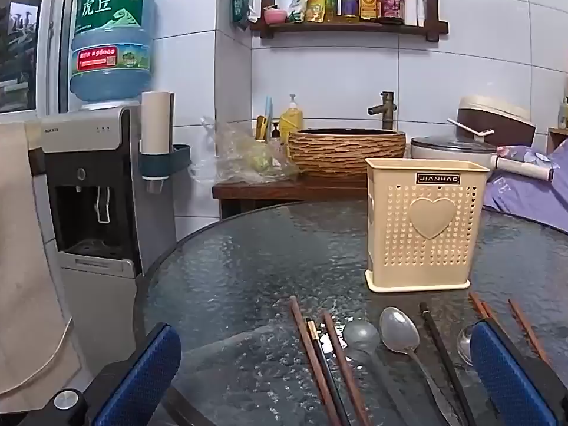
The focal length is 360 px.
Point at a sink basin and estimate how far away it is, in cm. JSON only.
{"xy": [338, 153], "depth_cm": 103.4}
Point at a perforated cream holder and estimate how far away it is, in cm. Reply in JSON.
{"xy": [423, 204], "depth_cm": 40.5}
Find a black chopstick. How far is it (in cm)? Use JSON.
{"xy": [423, 307], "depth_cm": 39.2}
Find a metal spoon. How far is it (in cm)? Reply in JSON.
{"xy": [400, 337], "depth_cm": 32.9}
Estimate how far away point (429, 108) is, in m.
1.381
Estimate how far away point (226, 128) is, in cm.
107.8
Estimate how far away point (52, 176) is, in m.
0.836
